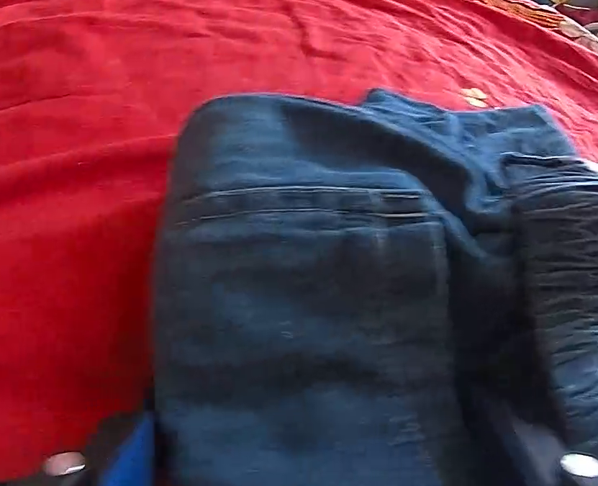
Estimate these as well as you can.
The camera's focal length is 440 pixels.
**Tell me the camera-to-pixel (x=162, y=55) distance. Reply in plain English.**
Maybe 217 mm.

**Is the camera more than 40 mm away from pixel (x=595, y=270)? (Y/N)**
Y

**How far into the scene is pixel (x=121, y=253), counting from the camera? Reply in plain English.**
About 134 mm.

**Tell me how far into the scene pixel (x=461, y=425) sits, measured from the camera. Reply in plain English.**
Estimated at 88 mm.

